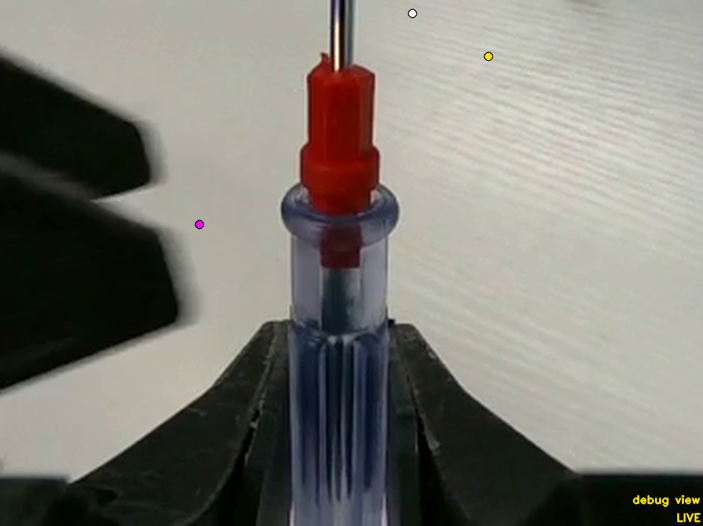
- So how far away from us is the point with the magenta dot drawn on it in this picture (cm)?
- 39.0 centimetres.
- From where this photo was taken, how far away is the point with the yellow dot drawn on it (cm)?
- 34.2 centimetres.
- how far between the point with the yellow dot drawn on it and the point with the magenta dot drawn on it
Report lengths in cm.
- 15.2 centimetres.
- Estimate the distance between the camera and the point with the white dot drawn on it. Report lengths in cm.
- 35.9 centimetres.
